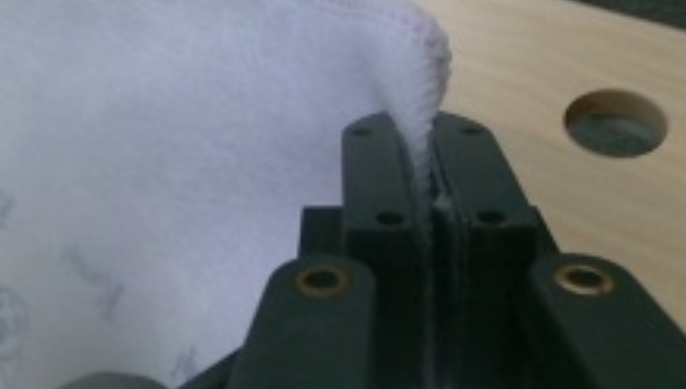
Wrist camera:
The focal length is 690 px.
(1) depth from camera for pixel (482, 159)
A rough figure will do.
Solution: 10cm
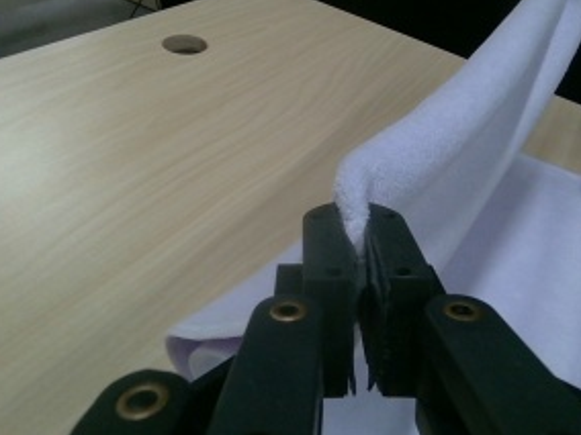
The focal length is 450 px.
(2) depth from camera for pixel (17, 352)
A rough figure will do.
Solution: 24cm
